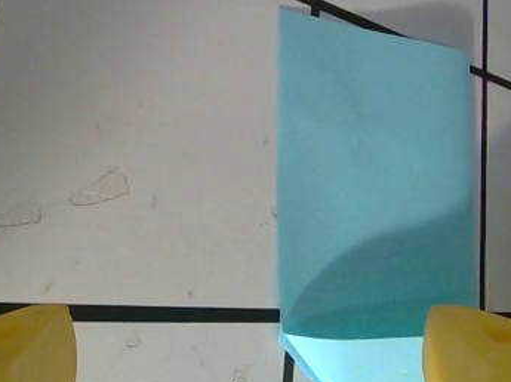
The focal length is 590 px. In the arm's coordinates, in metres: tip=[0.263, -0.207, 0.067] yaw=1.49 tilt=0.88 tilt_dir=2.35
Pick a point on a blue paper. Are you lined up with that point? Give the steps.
Blue paper: at (375, 105)
Spot straight below the gripper: (94, 294)
Gap right in the image ≈ 0.101 m
Gap up in the image ≈ 0.057 m
Image right, in the arm's axes = (cos(yaw), sin(yaw)) = (cos(1.49), sin(1.49)) = (0.081, 0.997)
Image up, in the arm's axes = (-sin(yaw), cos(yaw)) = (-0.997, 0.081)
Move = gap right × image right + gap up × image up = 0.101 × (0.081, 0.997) + 0.057 × (-0.997, 0.081) = (-0.049, 0.105) m
Goal = tip + move = (0.263, -0.207) + (-0.049, 0.105) = (0.214, -0.102) m
Length of the move = √((-0.049)² + 0.105²) = 0.116 m
Lined up (within 0.02 m)? 0.116 ≥ 0.02, so no
